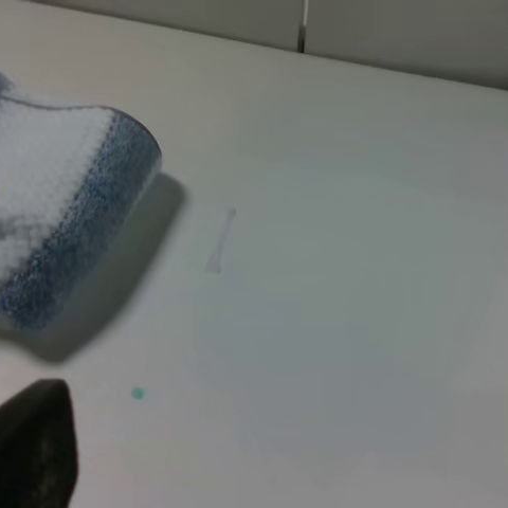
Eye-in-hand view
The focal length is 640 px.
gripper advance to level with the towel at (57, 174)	31 cm.
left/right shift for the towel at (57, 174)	Left: 16 cm.
